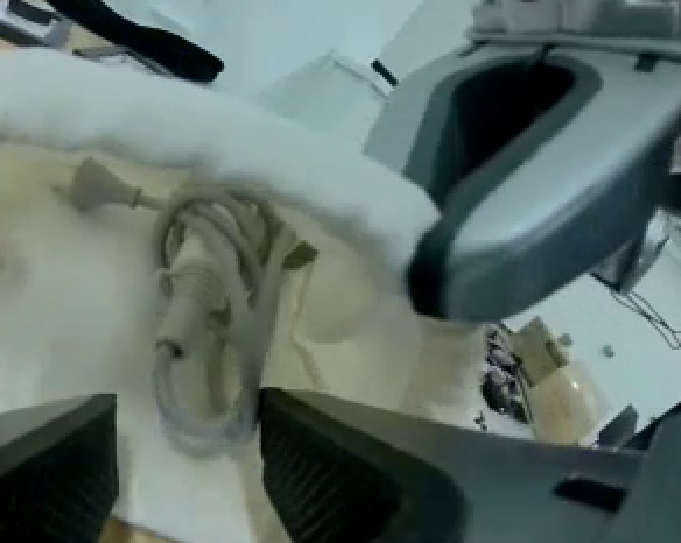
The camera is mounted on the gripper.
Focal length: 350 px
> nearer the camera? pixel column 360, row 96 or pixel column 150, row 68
pixel column 150, row 68
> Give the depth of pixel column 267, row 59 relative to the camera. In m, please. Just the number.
1.65
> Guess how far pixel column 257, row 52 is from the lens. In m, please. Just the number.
1.60
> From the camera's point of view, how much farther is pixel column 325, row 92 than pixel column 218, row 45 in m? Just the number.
0.38
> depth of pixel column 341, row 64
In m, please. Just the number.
1.80
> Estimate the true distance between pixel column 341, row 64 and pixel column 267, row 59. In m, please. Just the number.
0.42
